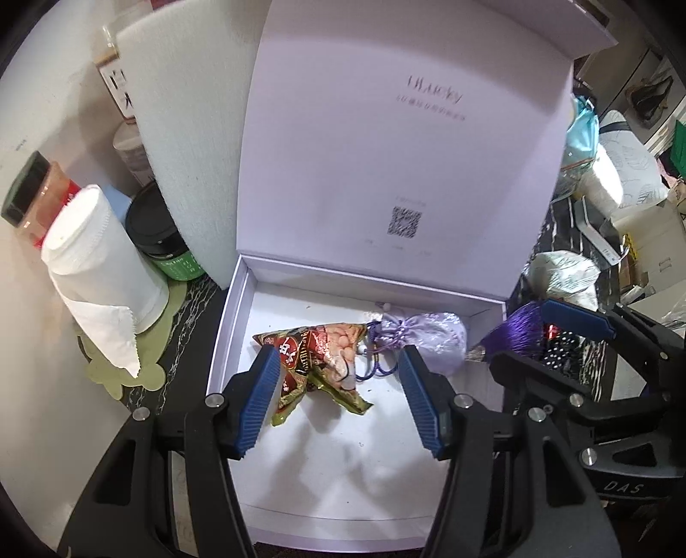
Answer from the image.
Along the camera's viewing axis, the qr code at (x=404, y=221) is 16.0 centimeters out.
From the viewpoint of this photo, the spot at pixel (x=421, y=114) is 12.6 centimeters away.
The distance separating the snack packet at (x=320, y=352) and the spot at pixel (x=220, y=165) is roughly 13.8 centimeters.
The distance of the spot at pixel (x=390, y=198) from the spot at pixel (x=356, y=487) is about 22.2 centimeters.
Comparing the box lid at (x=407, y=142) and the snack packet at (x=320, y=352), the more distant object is the snack packet.
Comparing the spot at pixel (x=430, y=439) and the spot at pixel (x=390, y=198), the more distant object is the spot at pixel (x=390, y=198).
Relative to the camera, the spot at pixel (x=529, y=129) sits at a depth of 11.6 centimeters.
